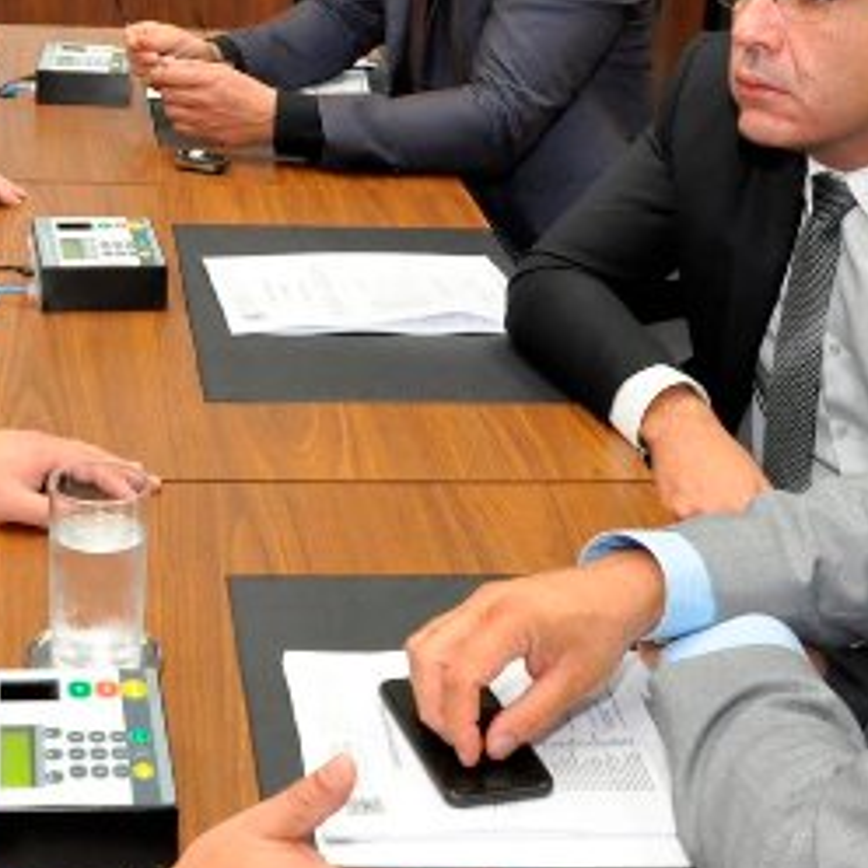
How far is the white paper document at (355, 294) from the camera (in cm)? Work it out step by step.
Endpoints: (212, 292), (507, 292)
True span ~ 30.8 cm
Span in pixels = 507 - 212 = 295 px
Focal length ~ 2070 px
Distance from the camera = focal length * true span / span in pixels = 2070 * 30.8 / 295 = 216.1 cm
